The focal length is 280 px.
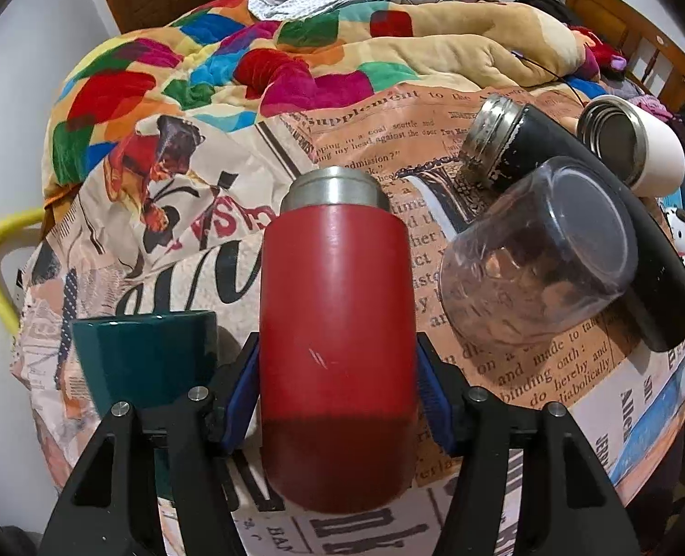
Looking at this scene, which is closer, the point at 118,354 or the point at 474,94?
the point at 118,354

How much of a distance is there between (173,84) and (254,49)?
0.158 metres

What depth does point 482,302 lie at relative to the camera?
107 millimetres

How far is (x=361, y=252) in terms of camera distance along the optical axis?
0.093m

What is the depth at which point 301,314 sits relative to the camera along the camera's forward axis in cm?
8.9

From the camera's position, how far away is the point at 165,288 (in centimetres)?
15.5

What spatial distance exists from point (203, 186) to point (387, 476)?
0.261 m

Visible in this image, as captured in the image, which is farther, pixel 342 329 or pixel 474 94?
pixel 474 94

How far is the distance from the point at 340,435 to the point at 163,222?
0.258m

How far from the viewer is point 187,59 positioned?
1.313ft

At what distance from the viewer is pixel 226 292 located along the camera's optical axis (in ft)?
0.497

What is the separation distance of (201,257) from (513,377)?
0.195 metres

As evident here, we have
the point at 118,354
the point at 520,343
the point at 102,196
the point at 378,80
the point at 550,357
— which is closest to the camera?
the point at 118,354

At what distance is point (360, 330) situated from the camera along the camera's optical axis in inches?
3.46

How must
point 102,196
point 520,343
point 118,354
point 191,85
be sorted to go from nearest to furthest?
point 118,354 → point 520,343 → point 102,196 → point 191,85

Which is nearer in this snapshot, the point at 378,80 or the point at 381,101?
the point at 381,101

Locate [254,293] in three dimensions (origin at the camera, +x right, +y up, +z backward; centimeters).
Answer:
(-4.8, -0.9, -15.1)

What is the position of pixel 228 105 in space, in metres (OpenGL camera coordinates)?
(-0.177, 0.266, -0.354)

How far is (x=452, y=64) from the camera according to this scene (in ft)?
1.117

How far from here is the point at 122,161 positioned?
240 millimetres

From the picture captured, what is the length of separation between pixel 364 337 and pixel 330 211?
0.141 feet

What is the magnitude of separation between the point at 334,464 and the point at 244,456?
0.253 ft

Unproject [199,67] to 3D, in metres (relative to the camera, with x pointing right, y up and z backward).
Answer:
(-0.289, 0.421, -0.396)
